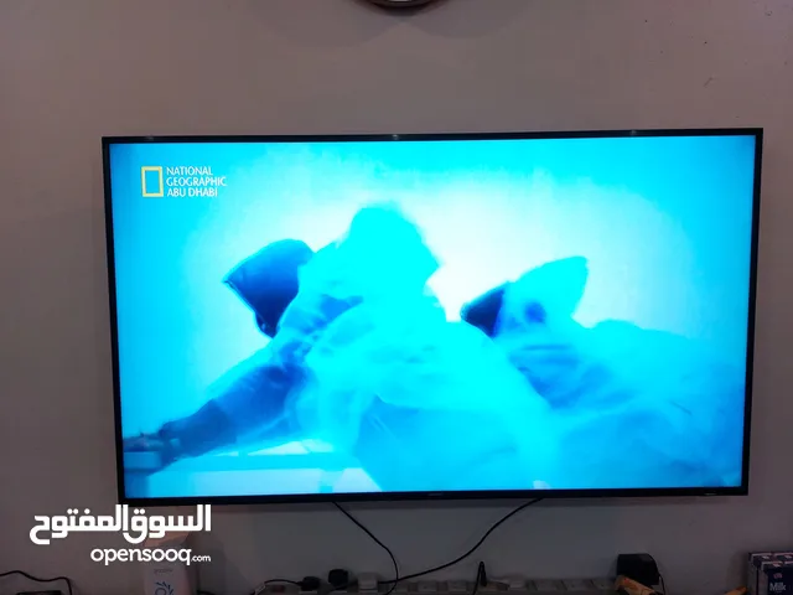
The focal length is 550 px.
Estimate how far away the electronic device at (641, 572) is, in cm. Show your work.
Edges: (615, 572), (659, 572)
True span: about 10.1 cm
Span in pixels = 659 - 615 = 44 px
Distance from the camera = focal length * true span / span in pixels = 550 * 10.1 / 44 = 126.2 cm
